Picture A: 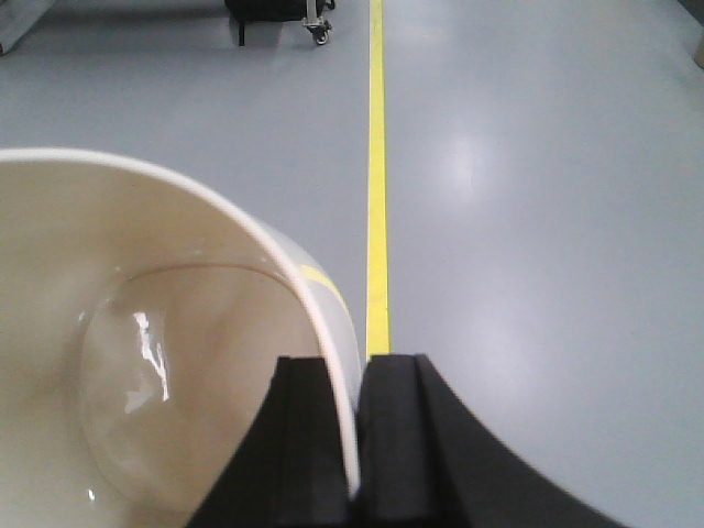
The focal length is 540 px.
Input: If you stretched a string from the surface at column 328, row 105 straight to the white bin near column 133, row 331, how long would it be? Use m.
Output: ~1.85 meters
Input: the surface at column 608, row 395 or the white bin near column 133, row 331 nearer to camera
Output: the white bin near column 133, row 331
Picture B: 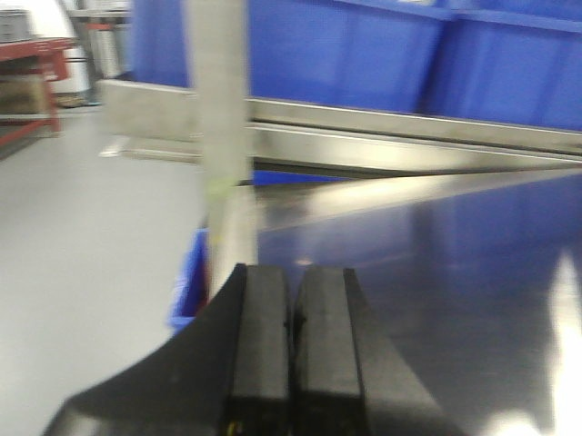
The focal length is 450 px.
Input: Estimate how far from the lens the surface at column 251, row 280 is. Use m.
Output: ~0.11 meters
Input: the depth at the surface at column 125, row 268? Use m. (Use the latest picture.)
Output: ~1.91 meters
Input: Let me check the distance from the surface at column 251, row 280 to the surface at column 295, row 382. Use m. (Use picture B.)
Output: ~0.03 meters
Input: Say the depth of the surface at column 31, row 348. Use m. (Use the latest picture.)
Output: ~1.51 meters
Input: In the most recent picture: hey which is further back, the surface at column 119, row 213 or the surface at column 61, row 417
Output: the surface at column 119, row 213
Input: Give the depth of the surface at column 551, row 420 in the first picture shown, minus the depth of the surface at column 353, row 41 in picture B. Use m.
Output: 0.86 meters
